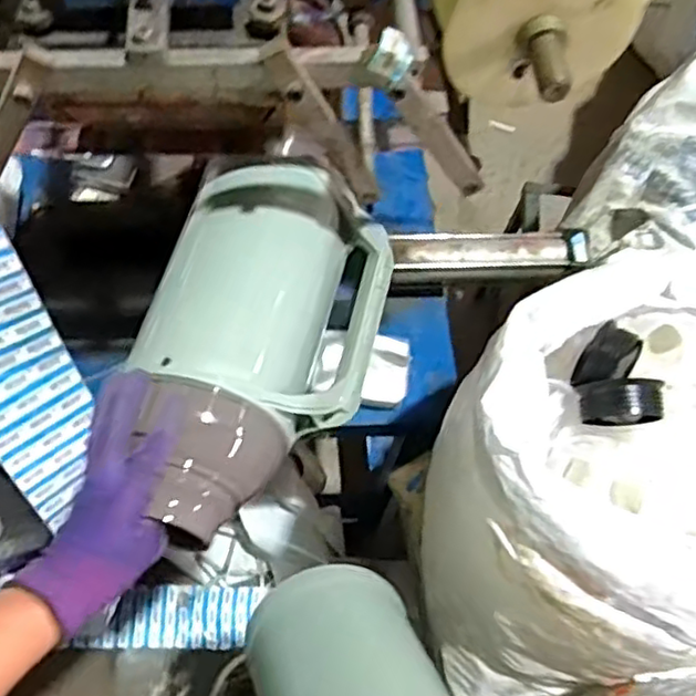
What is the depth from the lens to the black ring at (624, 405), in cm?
65.3
